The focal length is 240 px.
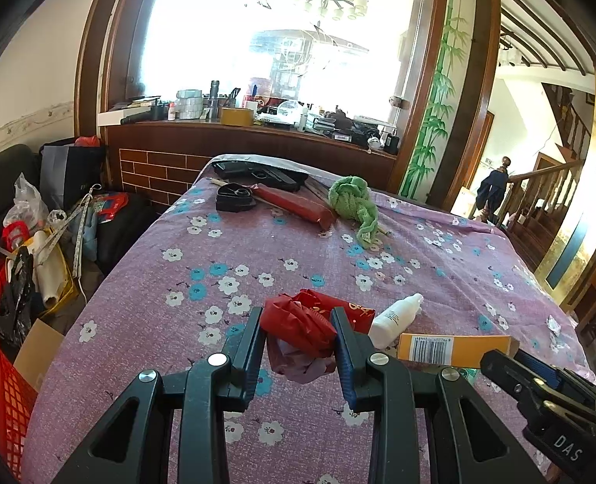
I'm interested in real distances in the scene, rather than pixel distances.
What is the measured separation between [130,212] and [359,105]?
0.93m

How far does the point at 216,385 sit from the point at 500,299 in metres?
0.48

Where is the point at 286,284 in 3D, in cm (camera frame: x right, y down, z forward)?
(-1.3, 4.7, 26.3)

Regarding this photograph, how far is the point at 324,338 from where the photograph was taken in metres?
0.09

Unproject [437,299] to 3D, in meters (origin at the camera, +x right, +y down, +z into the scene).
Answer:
(0.196, 0.078, 0.287)

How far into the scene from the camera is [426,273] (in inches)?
13.17

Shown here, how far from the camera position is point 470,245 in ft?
1.55

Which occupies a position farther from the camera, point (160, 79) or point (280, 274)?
point (160, 79)

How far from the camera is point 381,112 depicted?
0.78 m

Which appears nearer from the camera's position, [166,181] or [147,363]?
[147,363]

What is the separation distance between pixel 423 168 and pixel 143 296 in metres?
1.02

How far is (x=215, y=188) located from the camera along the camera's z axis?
0.42 m

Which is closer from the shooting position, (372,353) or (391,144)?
(372,353)

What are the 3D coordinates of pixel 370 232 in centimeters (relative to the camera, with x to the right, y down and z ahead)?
(12.0, -1.7, 38.2)

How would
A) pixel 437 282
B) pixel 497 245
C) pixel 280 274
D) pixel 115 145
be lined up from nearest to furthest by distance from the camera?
1. pixel 280 274
2. pixel 437 282
3. pixel 497 245
4. pixel 115 145

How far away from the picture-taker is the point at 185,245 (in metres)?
0.28

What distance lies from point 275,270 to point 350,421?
18.4cm

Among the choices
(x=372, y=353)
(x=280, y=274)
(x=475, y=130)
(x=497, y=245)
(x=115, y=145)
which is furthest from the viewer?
(x=115, y=145)

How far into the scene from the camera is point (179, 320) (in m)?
0.19

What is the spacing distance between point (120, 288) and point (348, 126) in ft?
2.48

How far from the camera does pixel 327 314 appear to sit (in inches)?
4.32

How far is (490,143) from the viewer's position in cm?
331.3

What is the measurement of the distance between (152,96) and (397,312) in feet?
3.96
